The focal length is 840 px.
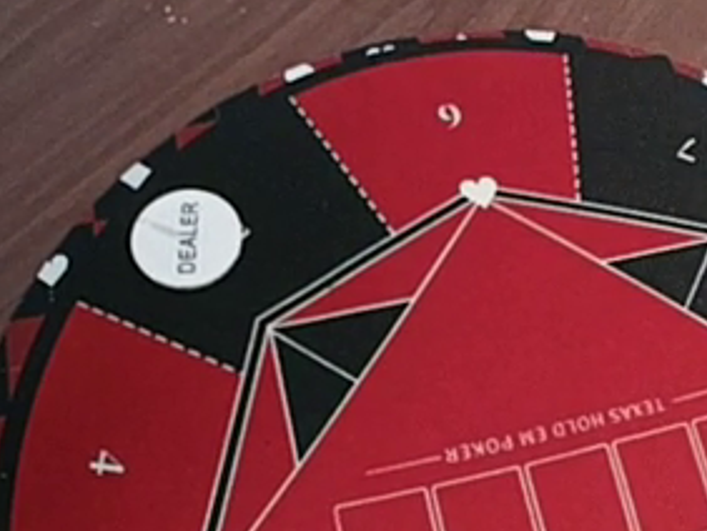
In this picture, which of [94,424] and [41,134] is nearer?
[94,424]

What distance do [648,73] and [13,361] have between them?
0.332 metres

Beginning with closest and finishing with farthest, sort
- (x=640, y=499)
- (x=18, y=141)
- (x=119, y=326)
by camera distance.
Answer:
(x=640, y=499) < (x=119, y=326) < (x=18, y=141)

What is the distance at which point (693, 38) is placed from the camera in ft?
1.400

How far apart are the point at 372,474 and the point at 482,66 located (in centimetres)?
20.9

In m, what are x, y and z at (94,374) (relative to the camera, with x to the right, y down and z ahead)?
(-0.103, 0.044, 0.323)

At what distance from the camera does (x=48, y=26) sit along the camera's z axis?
42.1cm

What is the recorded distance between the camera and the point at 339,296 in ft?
1.127

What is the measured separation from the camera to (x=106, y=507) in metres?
0.298

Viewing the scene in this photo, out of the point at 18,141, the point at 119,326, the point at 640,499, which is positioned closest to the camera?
the point at 640,499

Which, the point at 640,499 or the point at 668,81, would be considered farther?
the point at 668,81

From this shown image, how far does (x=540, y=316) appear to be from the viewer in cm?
34.2

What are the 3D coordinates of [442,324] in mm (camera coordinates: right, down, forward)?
(36, 23, 339)

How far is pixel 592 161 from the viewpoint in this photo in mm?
381

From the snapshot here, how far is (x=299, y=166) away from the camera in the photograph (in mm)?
374

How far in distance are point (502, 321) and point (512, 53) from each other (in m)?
0.148

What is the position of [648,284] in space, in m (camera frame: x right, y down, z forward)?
(0.128, 0.007, 0.351)

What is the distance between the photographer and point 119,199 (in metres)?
0.364

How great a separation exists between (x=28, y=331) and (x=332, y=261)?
13.0 cm

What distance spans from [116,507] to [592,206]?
0.238 meters

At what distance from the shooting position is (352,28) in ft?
1.377

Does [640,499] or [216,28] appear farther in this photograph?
[216,28]

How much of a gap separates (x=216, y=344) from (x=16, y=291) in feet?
0.308
